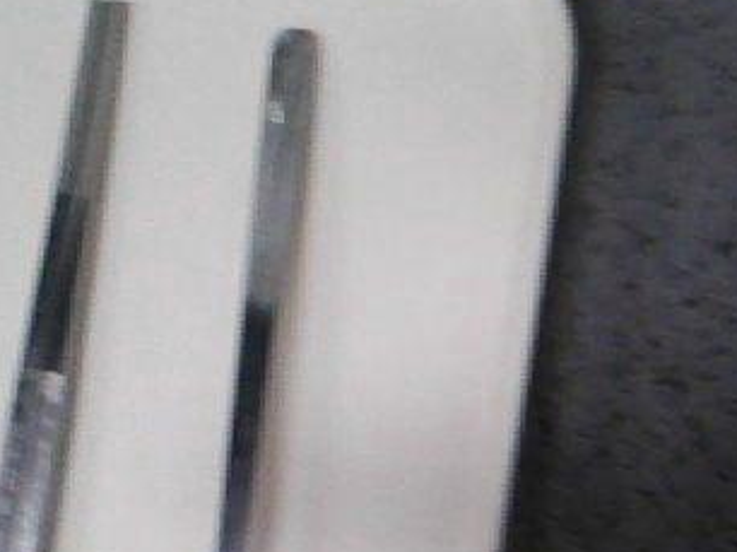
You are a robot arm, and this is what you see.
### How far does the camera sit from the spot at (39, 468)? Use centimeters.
The photo places the spot at (39, 468) at a depth of 24.1 cm.

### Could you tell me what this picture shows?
It is a blurry close-up of a smooth white object with a rounded corner and two long, narrow grey-and-black strips or slots, next to a dark, speckled surface.

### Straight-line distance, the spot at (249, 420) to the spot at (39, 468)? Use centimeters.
Measured in 3D, the distance from the spot at (249, 420) to the spot at (39, 468) is 4.3 cm.

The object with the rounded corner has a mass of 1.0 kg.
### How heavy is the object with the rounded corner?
It has a mass of 1.0 kg.

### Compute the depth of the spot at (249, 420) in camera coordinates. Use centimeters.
The camera sees the spot at (249, 420) at a depth of 23.5 cm.

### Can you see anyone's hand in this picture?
No, there is no hand in view.

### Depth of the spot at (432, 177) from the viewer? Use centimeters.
From the lens, the spot at (432, 177) is about 23.6 cm away.

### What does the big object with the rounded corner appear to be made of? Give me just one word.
Plastic

